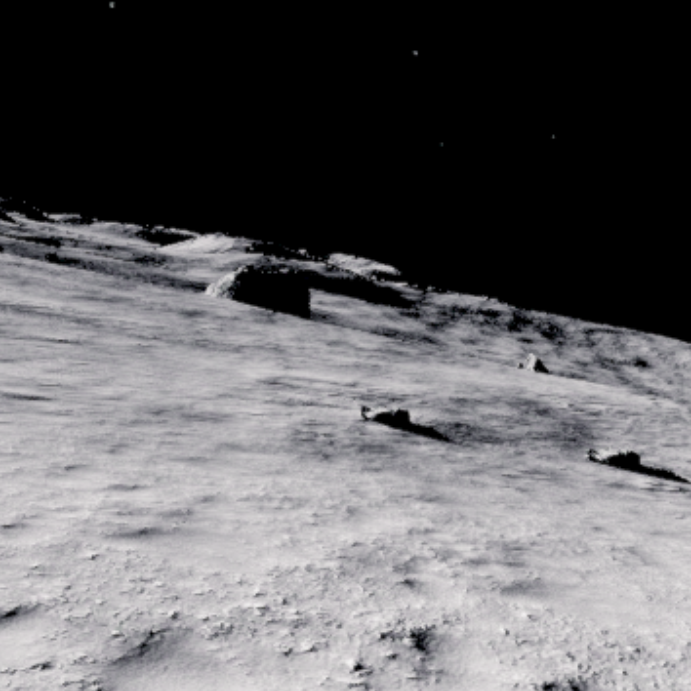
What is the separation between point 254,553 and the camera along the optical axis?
6722mm

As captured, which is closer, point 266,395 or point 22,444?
point 22,444

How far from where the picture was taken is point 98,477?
871cm

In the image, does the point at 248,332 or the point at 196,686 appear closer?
the point at 196,686

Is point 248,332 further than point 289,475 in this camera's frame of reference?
Yes

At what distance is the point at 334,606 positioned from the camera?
571cm

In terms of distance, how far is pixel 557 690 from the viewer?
16.0 feet

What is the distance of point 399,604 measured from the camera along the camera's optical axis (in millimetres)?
6050

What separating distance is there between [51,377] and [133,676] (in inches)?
532

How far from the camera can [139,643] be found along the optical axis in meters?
4.43

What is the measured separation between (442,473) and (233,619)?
9.56m

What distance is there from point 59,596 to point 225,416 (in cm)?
1078

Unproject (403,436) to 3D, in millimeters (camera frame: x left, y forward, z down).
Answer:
(-1514, 18221, 2542)

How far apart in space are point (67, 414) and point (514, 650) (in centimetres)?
986

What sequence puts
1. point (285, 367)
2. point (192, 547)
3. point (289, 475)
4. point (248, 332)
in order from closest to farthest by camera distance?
point (192, 547), point (289, 475), point (285, 367), point (248, 332)

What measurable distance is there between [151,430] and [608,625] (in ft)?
29.1

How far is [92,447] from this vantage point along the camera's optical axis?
1023cm

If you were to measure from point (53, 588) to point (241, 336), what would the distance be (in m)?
34.2

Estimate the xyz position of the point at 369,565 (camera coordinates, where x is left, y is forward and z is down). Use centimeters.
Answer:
(-22, 705, 237)

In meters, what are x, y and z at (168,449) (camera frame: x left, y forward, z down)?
(3.25, 11.20, 1.90)

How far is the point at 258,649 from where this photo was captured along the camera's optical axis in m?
4.66

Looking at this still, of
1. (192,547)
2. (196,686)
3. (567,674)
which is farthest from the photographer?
(192,547)

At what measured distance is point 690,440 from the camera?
31.1 meters
